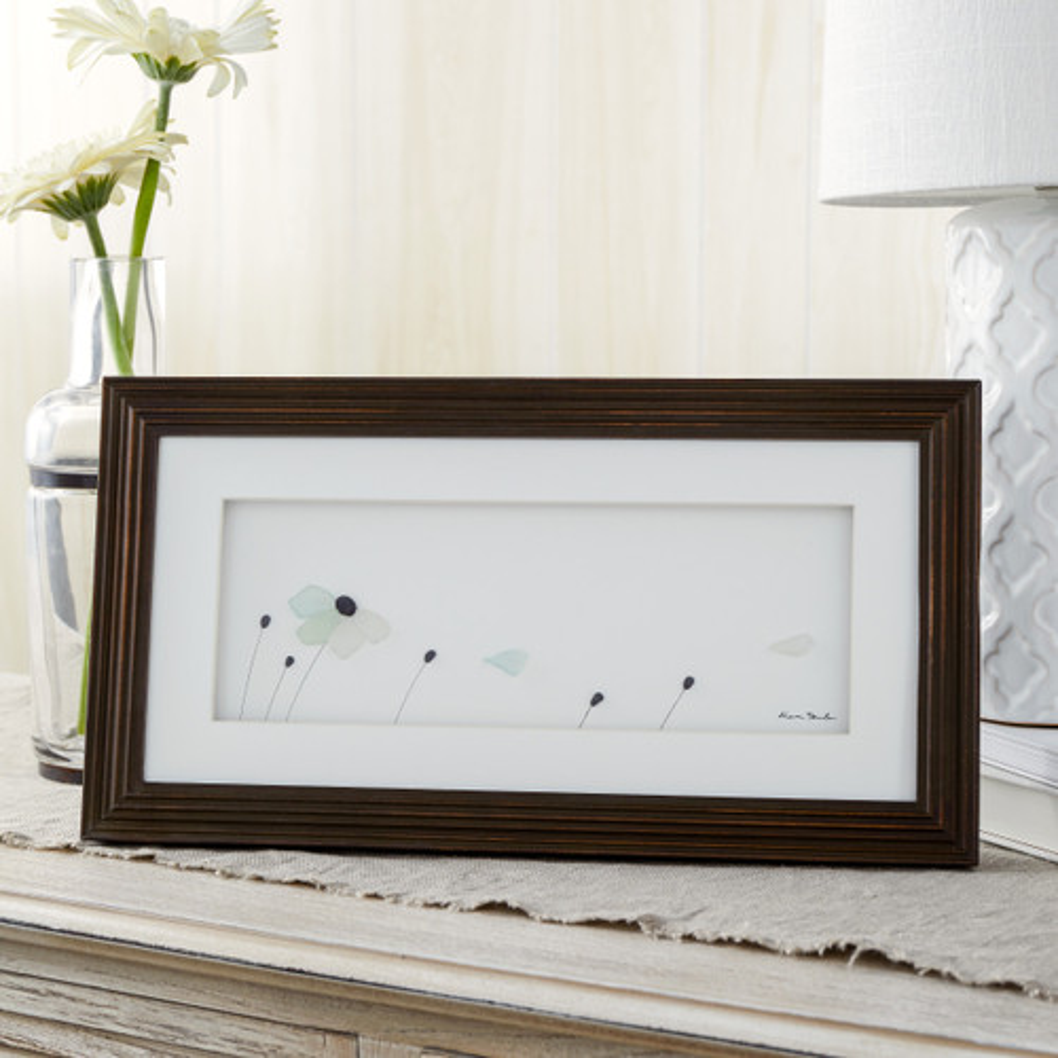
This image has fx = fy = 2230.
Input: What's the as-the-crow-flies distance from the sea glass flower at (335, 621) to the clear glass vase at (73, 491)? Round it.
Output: 7 inches
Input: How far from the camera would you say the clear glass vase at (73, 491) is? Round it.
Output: 46 inches
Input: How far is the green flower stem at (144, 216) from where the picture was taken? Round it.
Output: 47 inches
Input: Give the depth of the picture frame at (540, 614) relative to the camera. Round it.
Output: 42 inches
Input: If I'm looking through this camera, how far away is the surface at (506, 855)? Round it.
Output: 41 inches
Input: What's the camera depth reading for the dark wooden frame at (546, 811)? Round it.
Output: 41 inches
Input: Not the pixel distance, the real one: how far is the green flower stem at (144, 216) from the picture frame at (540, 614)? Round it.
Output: 13 inches
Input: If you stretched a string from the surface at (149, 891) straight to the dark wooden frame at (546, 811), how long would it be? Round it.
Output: 7 inches
